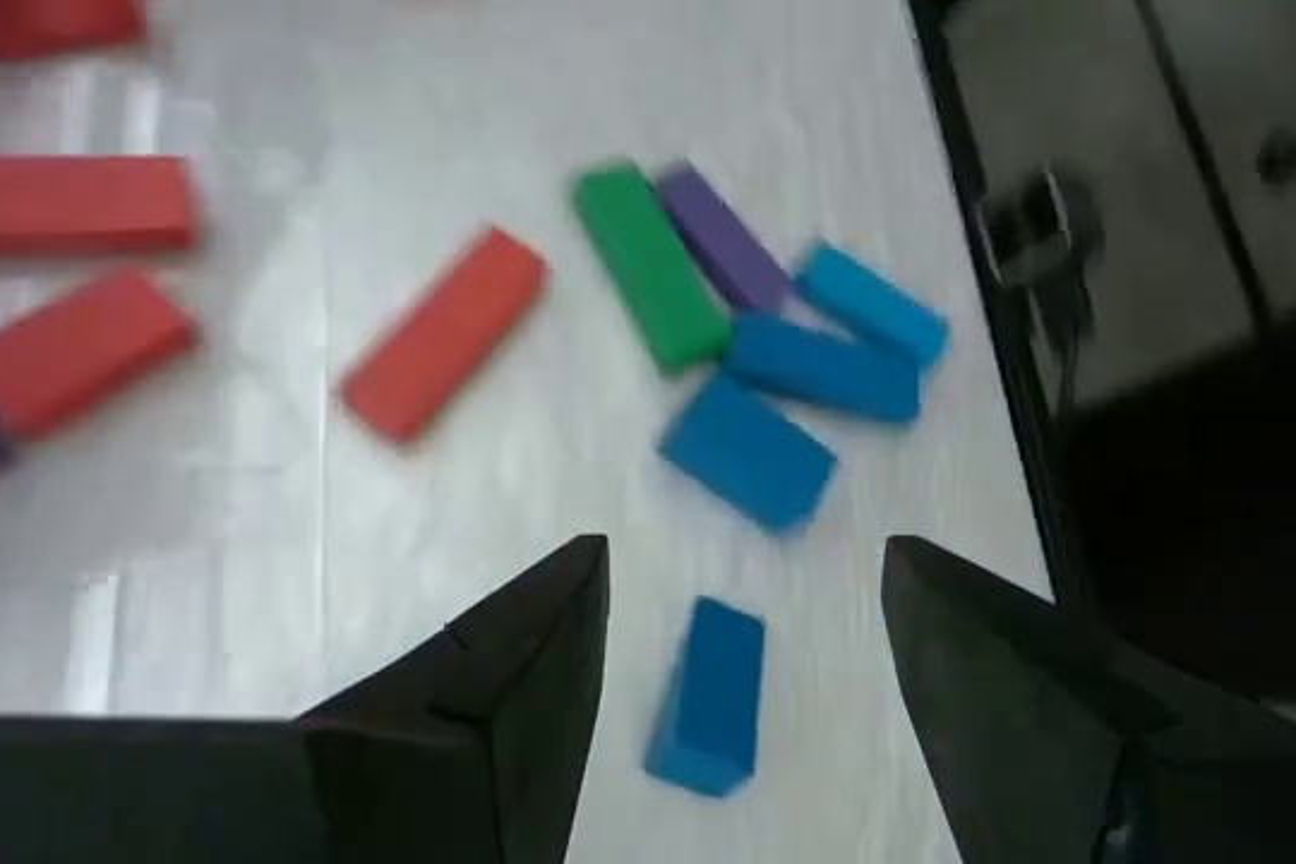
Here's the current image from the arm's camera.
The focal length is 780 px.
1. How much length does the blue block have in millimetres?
63 millimetres
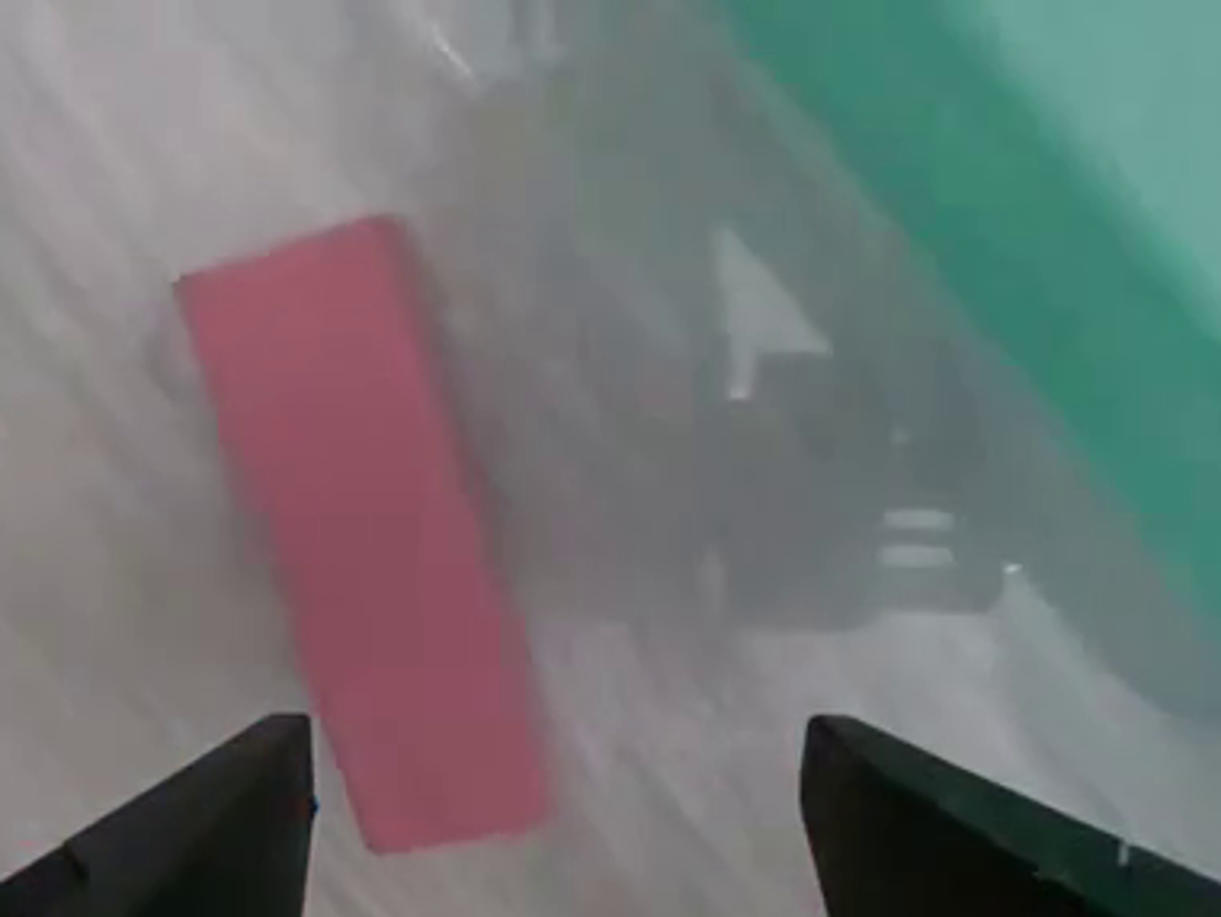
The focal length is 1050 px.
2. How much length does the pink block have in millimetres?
77 millimetres
